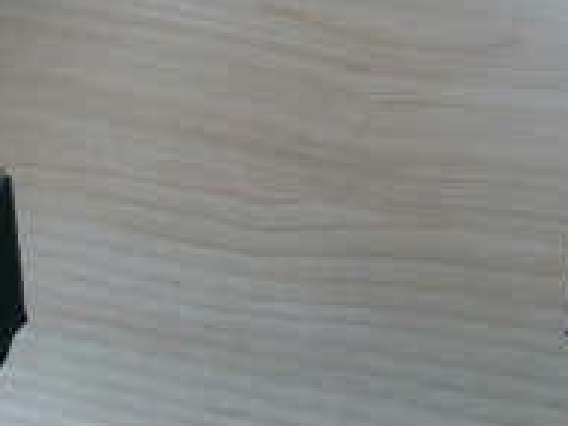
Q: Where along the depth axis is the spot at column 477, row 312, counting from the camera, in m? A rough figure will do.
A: 0.19 m.
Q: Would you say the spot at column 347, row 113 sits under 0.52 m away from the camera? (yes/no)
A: Yes.
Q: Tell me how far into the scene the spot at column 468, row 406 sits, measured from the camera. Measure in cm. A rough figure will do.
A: 17 cm.
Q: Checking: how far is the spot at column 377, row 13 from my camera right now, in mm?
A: 262 mm.
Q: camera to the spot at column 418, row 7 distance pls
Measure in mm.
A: 265 mm.
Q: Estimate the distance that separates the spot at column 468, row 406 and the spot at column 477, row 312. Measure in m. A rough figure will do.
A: 0.03 m.
